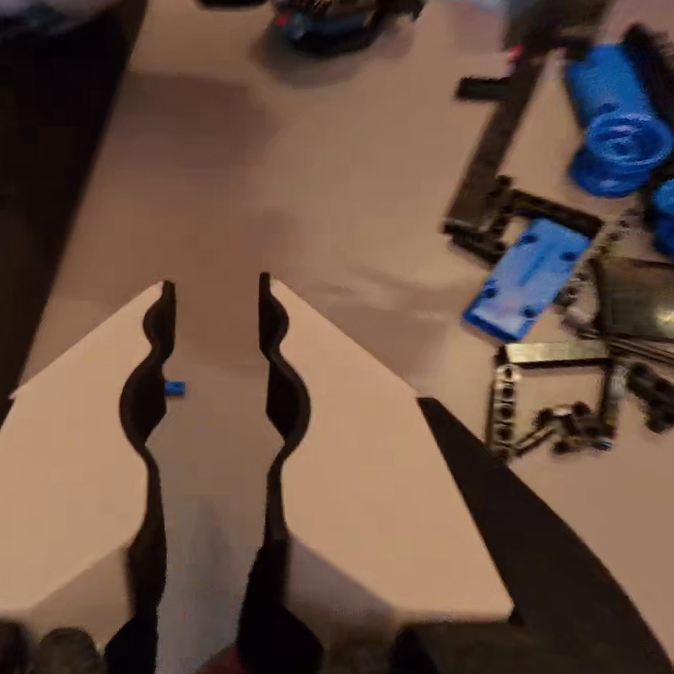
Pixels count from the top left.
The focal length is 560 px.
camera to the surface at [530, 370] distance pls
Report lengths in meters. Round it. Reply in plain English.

Seen from the camera, the surface at [530, 370] lies at a depth of 0.24m.

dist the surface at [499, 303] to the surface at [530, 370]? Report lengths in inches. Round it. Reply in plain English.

The direct distance between the surface at [499, 303] and the surface at [530, 370] works out to 1in.

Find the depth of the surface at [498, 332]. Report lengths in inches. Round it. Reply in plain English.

The surface at [498, 332] lies at roughly 9in from the camera.

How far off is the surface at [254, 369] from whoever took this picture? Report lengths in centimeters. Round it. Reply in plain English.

The surface at [254, 369] lies at roughly 23cm from the camera.

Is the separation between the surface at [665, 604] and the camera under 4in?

No.

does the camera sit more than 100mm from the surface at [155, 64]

Yes.

